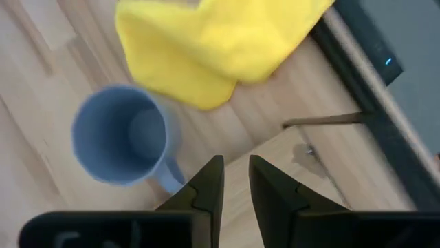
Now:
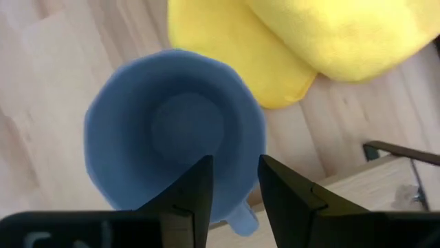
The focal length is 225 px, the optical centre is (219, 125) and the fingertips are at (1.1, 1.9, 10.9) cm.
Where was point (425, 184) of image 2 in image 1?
[312, 141]
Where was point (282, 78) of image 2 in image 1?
[211, 88]
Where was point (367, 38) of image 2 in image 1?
[253, 53]
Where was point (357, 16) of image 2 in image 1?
[242, 41]
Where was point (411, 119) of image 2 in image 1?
[311, 99]
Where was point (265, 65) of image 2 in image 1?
[198, 82]
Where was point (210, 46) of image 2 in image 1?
[157, 75]
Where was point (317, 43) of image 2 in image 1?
[223, 62]
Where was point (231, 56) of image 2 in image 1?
[172, 80]
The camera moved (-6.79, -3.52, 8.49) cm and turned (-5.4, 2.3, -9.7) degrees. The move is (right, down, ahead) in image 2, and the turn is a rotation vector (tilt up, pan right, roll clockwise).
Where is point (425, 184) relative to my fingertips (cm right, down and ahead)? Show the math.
Match in image 1: (312, 141)
Lens distortion: small
Without the rotation = (312, 141) rotated by (5.4, -2.3, 9.7) degrees = (299, 134)
Parallax in x = 299 - 425 = -126 px
Pixels from centre = 299 - 219 = 80 px
Depth = (focal length * move right - pixels from centre * move ahead) / parallax = (225 * (-6.79) - 80 * 8.49) / (-126) = (-1527.75 - 679.2) / (-126) = -2206.95 / (-126) = 17.5 cm
Right of the camera: about 16.2 cm
Down from the camera: about 4.7 cm
From the fingertips = (right, down, depth) - fingertips = (16.2, 4.7, 17.5) - (1.1, 1.9, 10.9) = (15.1, 2.8, 6.6) cm
Between the fingers? no
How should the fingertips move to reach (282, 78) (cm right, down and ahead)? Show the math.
Match in image 1: (211, 88)
Lens distortion: small
Without the rotation = (211, 88) rotated by (5.4, -2.3, 9.7) degrees = (210, 64)
Parallax in x = 210 - 282 = -72 px
Pixels from centre = 210 - 219 = -9 px
Depth = (focal length * move right - pixels from centre * move ahead) / parallax = (225 * (-6.79) - (-9) * 8.49) / (-72) = (-1527.75 - (-76.41)) / (-72) = -1451.34 / (-72) = 20.2 cm
Right of the camera = (x - centre x) * depth / focal length = (282 - 219) * 20.2 / 225 = 5.7 cm
Down from the camera = (y - centre y) * depth / focal length = (78 - 125) * 20.2 / 225 = -4.2 cm
From the fingertips = (right, down, depth) - fingertips = (5.7, -4.2, 20.2) - (1.1, 1.9, 10.9) = (4.6, -6.1, 9.3) cm
Between the fingers? no
